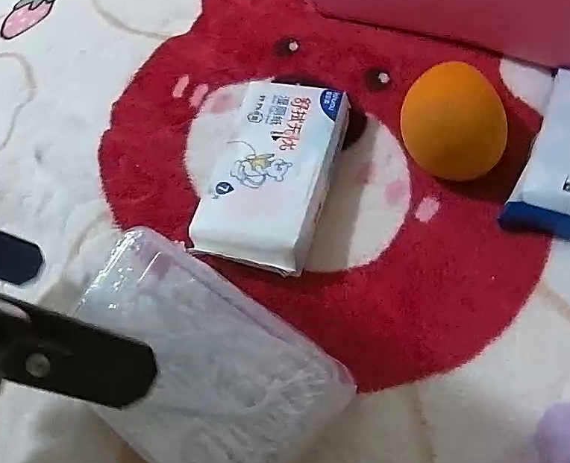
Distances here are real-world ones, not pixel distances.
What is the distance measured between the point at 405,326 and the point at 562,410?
0.06 metres

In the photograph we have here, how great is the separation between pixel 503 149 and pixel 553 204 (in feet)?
0.10

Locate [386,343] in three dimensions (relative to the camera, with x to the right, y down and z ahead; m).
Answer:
(0.033, 0.035, 0.175)

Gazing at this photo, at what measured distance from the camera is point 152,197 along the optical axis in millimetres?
234

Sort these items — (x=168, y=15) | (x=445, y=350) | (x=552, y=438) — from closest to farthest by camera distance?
(x=552, y=438), (x=445, y=350), (x=168, y=15)

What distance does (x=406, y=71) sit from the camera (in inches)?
9.18

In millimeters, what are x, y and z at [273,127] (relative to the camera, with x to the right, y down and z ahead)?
(-4, -41, 216)

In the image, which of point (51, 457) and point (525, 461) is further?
point (51, 457)

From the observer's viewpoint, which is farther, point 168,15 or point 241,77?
point 168,15

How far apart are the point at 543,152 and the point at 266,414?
0.13 meters

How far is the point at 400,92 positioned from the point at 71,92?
187mm

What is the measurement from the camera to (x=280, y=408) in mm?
126

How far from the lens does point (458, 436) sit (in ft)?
0.50

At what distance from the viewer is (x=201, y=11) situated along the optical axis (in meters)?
0.31

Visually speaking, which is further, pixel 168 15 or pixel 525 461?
pixel 168 15

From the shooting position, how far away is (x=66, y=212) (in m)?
0.24

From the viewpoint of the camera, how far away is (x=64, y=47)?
13.42 inches

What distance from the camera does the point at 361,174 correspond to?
8.42 inches

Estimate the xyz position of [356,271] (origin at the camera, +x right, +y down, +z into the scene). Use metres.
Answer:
(0.025, 0.013, 0.193)

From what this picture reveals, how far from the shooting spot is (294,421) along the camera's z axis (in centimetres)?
12.5

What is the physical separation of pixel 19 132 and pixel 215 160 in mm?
141

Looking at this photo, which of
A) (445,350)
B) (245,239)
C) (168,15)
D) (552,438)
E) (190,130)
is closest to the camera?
(552,438)

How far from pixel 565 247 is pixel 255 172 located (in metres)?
0.12
